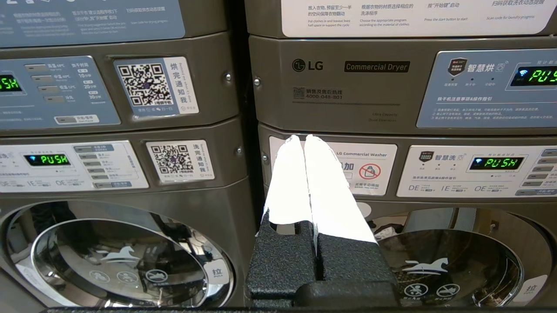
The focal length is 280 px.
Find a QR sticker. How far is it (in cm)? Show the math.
Pixel: (144, 77)
Endpoints: (124, 86), (168, 83)
Apparent span = √((168 − 124)² + (86 − 83)²) = 44 px
Real span ≈ 6.3 cm
Depth = focal length × real span ÷ apparent span = 280 × 6.3 ÷ 44 = 40.1 cm
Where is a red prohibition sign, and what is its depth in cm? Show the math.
Pixel: (370, 174)
Endpoints: (359, 171), (380, 171)
Apparent span = 380 − 359 = 21 px
Real span ≈ 3.4 cm
Depth = focal length × real span ÷ apparent span = 280 × 3.4 ÷ 21 = 45.3 cm
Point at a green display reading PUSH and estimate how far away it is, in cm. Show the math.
Pixel: (39, 160)
Endpoints: (27, 160), (68, 159)
Apparent span = √((68 − 27)² + (160 − 159)²) = 41 px
Real span ≈ 7.1 cm
Depth = focal length × real span ÷ apparent span = 280 × 7.1 ÷ 41 = 48.5 cm
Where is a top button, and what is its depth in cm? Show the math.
Pixel: (33, 68)
Endpoints: (25, 68), (47, 67)
Apparent span = √((47 − 25)² + (68 − 67)²) = 22 px
Real span ≈ 2.9 cm
Depth = focal length × real span ÷ apparent span = 280 × 2.9 ÷ 22 = 36.9 cm
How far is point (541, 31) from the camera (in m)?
0.319
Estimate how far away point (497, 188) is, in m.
0.471
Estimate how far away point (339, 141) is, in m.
0.429
